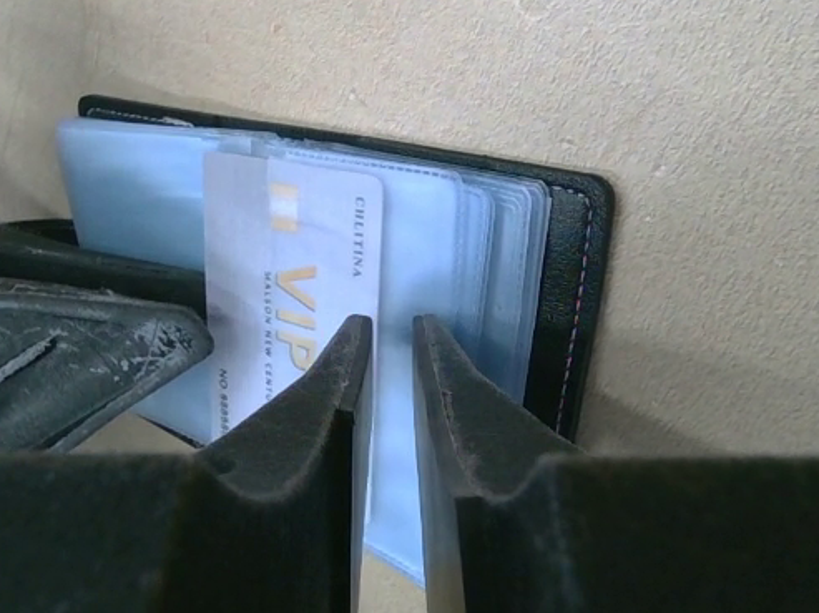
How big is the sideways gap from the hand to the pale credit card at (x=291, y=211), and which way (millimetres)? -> Left 23 mm
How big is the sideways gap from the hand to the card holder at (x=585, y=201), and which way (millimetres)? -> Right 35 mm
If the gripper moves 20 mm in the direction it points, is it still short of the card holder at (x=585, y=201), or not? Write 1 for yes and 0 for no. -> 0
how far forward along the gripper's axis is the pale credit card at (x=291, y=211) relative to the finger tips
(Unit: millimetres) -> ~30 mm
